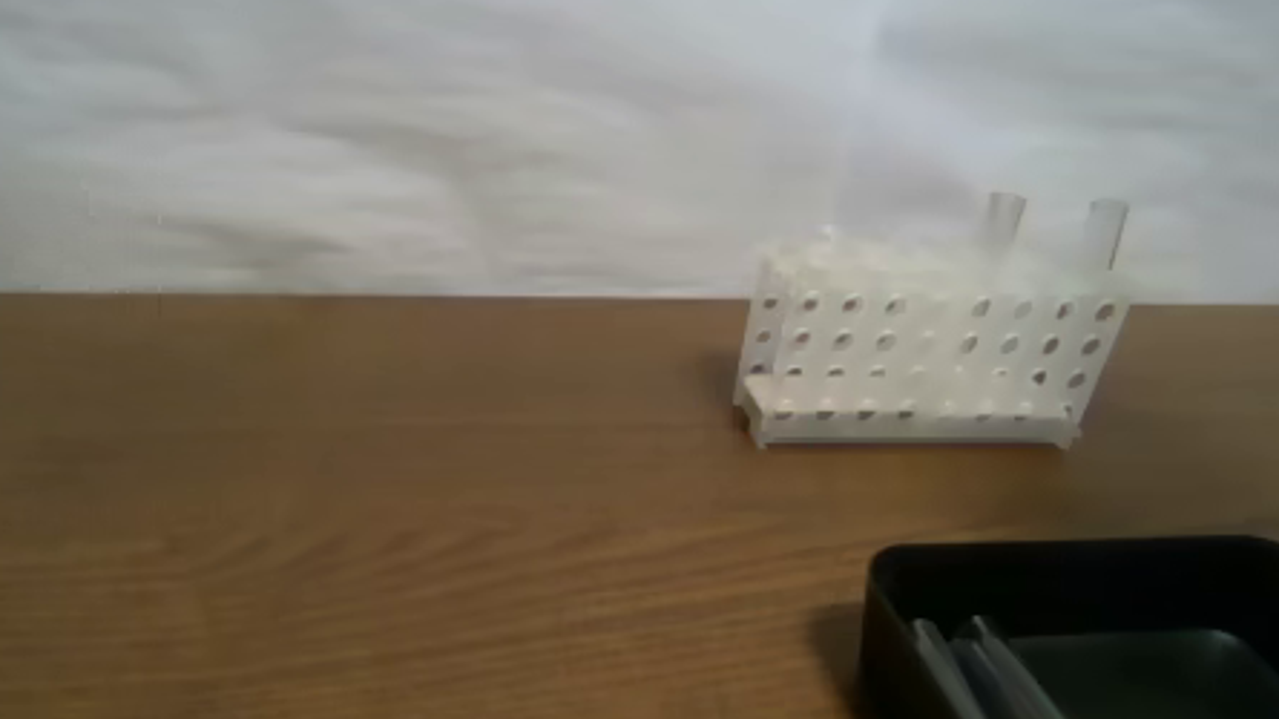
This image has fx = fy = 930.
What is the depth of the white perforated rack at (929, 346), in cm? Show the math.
Physical size ≈ 18.9 cm
Edges: (749, 317), (1122, 321)
Size in pixels = √((1122 - 749)² + (321 - 317)²) = 373 px
Distance from the camera = focal length × physical size / size in pixels = 930 × 18.9 / 373 = 47.1 cm
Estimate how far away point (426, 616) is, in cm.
35.8
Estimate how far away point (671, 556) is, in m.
0.399
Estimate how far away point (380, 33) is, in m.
0.531
